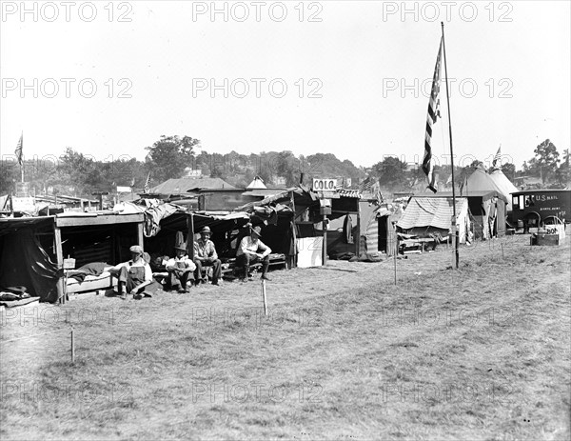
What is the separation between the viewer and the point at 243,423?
19.1ft

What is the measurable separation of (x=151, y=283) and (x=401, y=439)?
30.0ft

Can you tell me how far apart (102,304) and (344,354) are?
6049mm

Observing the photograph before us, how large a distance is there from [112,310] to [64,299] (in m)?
1.42

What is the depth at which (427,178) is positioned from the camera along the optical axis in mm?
17328

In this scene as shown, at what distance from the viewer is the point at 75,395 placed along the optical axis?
6.61m

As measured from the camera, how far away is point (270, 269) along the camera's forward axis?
59.3ft

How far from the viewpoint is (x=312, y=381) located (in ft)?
23.3

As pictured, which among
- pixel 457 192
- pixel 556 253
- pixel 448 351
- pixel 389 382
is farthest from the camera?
pixel 457 192

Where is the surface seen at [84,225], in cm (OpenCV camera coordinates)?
(-442, 10, 1299)

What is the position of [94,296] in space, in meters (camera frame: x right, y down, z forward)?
(-4.22, 1.68, 13.08)

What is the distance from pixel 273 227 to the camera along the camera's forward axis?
18.9 metres

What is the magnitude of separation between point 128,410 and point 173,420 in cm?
59

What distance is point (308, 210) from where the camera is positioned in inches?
798

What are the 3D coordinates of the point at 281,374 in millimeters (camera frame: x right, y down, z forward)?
(-53, 1920, 7367)

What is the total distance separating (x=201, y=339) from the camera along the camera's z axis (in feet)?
29.5

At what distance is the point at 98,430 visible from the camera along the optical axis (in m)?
5.67

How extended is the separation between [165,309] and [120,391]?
201 inches

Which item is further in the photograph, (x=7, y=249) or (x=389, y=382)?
(x=7, y=249)

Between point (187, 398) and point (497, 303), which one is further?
point (497, 303)

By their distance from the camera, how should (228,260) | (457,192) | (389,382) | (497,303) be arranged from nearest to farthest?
(389,382) < (497,303) < (228,260) < (457,192)

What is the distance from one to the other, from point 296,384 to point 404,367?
1.55m

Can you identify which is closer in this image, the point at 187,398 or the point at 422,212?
the point at 187,398
